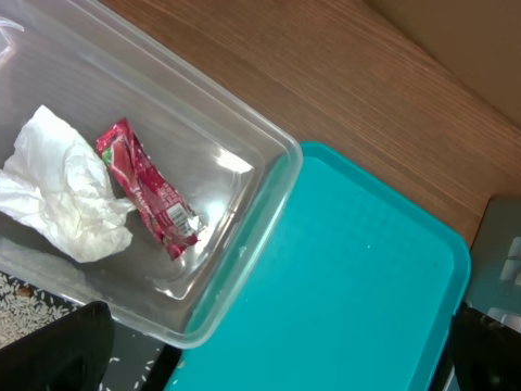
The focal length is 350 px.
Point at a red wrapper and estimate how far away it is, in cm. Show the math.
Position in the image: (169, 218)
Endpoints: (106, 133), (189, 245)
Size in pixels = sqrt((189 - 106)^2 + (245 - 133)^2) = 139 px
Physical size: about 12.9 cm
Distance from the camera = focal length * physical size / size in pixels = 350 * 12.9 / 139 = 32.5 cm
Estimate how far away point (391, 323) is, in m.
0.433
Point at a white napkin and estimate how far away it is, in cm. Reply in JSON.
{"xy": [49, 189], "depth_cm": 28.6}
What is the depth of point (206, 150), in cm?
36.9
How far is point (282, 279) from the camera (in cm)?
39.0
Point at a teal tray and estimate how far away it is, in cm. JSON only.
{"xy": [337, 322], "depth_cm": 40.9}
